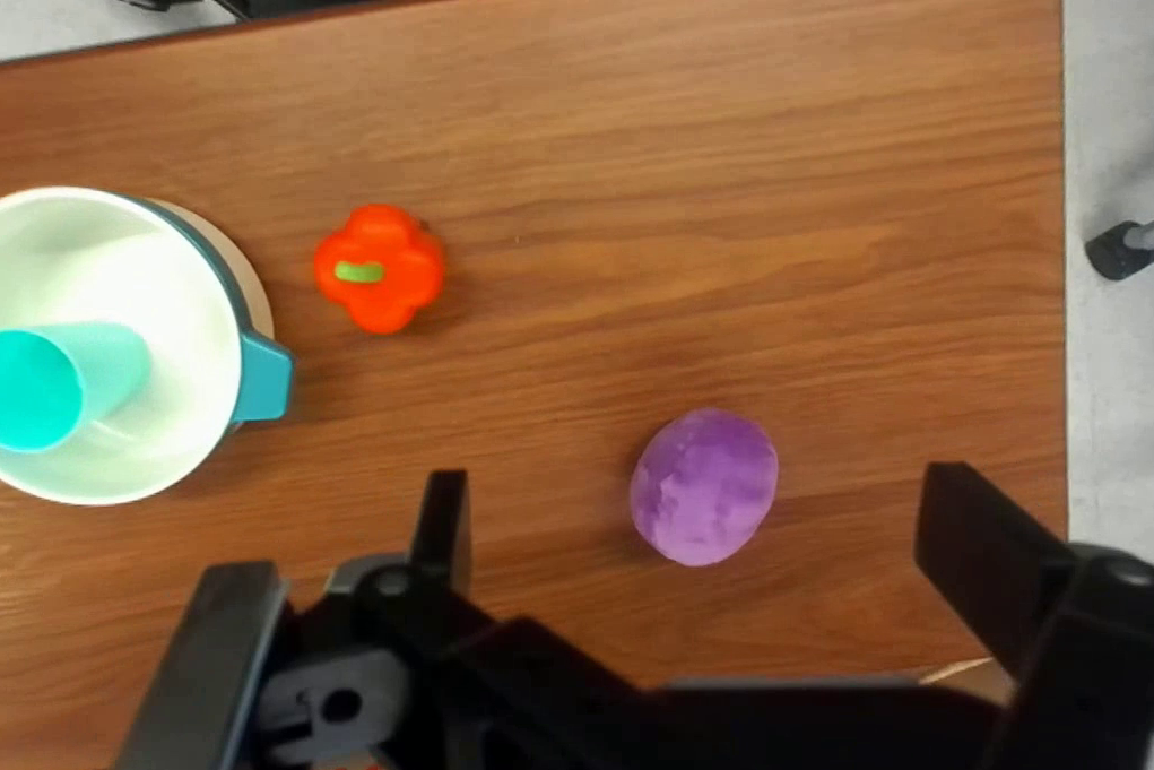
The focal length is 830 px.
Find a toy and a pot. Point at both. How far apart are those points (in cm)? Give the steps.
Toy: at (705, 486), depth ~ 34.9 cm
Pot: at (166, 270), depth ~ 36.8 cm
Difference across the image ~ 25.3 cm
Depth difference = 36.8 - 34.9 = 1.9 cm
Straight-line distance = sqrt(difference across the image**2 + depth difference**2) = sqrt(25.3**2 + 1.9**2) = 25.4 cm
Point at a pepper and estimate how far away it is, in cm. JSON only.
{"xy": [380, 270], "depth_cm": 31.5}
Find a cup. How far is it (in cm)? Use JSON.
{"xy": [53, 382], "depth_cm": 31.7}
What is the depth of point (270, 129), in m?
0.363
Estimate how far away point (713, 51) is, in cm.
35.7
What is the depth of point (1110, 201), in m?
1.138
